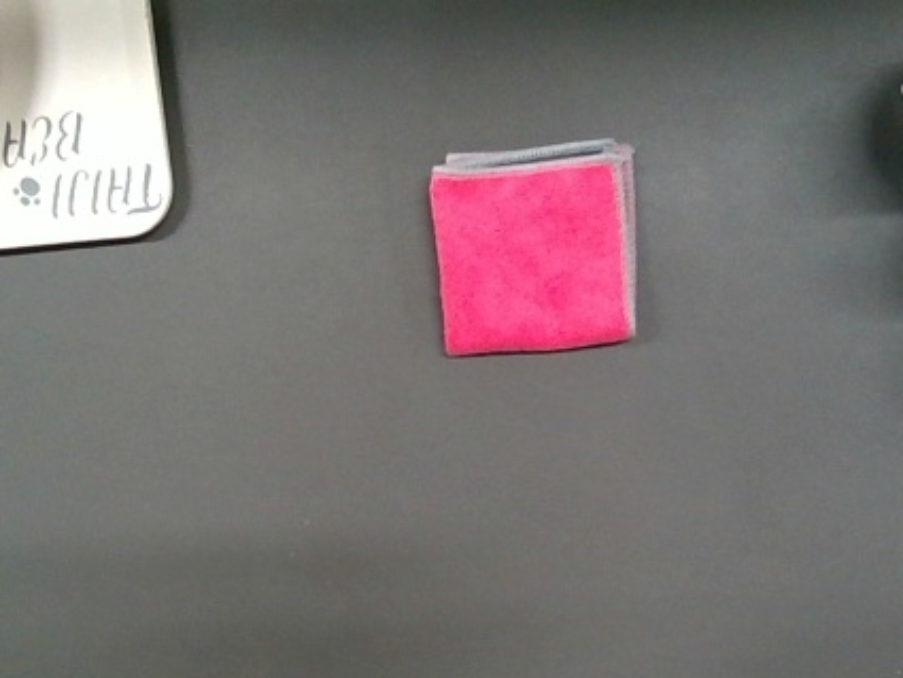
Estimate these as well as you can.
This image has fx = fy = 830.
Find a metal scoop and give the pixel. not in view
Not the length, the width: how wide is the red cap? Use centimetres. not visible
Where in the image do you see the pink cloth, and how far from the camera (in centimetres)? (x=532, y=258), 51.1 centimeters
